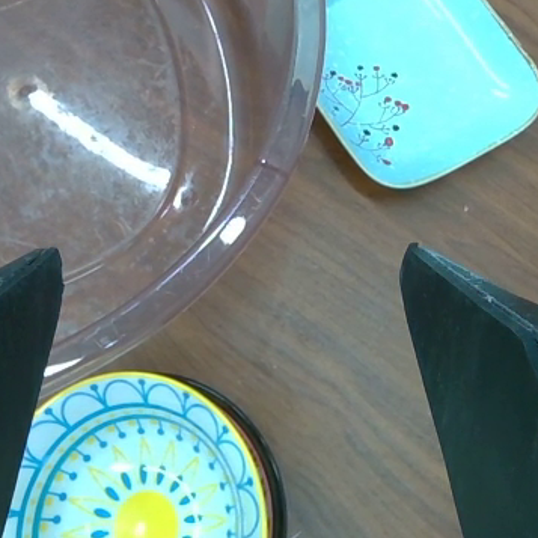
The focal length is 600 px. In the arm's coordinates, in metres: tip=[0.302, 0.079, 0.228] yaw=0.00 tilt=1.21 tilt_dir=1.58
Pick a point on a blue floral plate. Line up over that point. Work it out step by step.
Blue floral plate: pixel (134, 458)
Spot straight below the gripper: (243, 337)
Gap right in the image: about -0.051 m
Gap up in the image: about -0.061 m
Image right, in the arm's axes = (cos(yaw), sin(yaw)) = (cos(0.00), sin(0.00)) = (1.000, 0.000)
Image up, in the arm's axes = (-sin(yaw), cos(yaw)) = (0.000, 1.000)
Move = gap right * image right + gap up * image up = -0.051 * (1.000, 0.000) + (-0.061) * (0.000, 1.000) = (-0.051, -0.061) m
New position = tip + move = (0.302, 0.079) + (-0.051, -0.061) = (0.251, 0.018) m
Distance to move = sqrt((-0.051)^2 + (-0.061)^2) = 0.080 m
Already lined up (within 0.02 m)? 0.080 >= 0.02, so no
